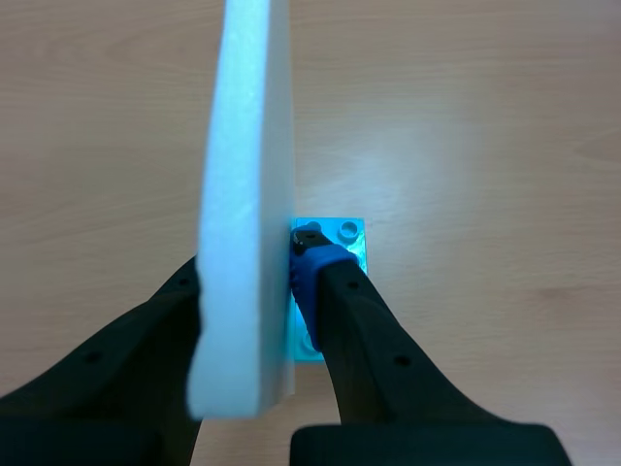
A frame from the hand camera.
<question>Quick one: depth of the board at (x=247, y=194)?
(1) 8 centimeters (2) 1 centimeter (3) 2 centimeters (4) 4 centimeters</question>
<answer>1</answer>
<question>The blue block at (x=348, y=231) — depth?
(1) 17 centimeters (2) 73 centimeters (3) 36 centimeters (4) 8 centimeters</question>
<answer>1</answer>
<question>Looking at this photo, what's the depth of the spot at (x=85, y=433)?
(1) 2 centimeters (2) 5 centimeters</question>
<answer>2</answer>
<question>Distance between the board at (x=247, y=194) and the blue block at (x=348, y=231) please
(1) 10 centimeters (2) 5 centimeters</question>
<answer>1</answer>
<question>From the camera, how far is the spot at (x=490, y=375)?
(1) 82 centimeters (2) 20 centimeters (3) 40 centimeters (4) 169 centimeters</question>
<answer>2</answer>
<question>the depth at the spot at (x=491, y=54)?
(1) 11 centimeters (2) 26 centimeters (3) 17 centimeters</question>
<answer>2</answer>
